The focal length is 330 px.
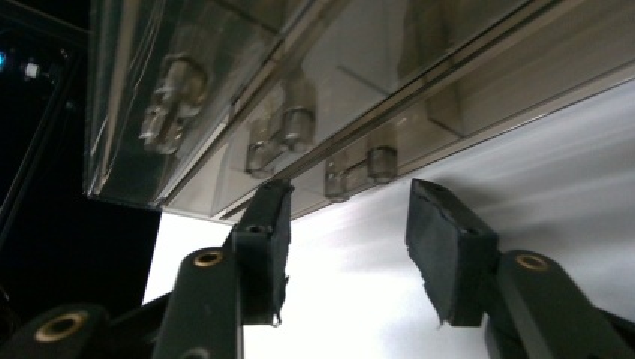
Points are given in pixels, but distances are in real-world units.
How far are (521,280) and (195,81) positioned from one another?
3.16 inches

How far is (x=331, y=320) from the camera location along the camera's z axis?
0.144 meters

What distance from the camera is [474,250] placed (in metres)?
0.065

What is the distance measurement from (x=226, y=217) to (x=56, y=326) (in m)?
0.145

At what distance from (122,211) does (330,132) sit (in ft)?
3.864

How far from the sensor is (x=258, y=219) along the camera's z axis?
0.262ft

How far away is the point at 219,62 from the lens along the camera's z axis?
0.078 metres

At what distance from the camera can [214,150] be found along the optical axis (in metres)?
0.120

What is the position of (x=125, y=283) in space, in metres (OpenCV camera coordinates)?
(-0.604, 0.328, 1.017)

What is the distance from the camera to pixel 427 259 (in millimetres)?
82

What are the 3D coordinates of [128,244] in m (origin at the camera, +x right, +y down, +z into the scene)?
(-0.616, 0.213, 1.056)

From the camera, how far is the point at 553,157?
8.4 cm

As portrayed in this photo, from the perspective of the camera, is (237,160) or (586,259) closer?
(586,259)

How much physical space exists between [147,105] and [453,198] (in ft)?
0.295

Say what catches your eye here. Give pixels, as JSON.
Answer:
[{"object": "small clear drawer knob", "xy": [382, 162]}, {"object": "smoky see-through drawer box", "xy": [300, 74]}]

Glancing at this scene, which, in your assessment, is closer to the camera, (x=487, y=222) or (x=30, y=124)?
(x=487, y=222)

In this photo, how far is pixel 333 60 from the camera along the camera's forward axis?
7.6 cm

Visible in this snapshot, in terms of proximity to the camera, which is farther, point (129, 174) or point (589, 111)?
point (129, 174)
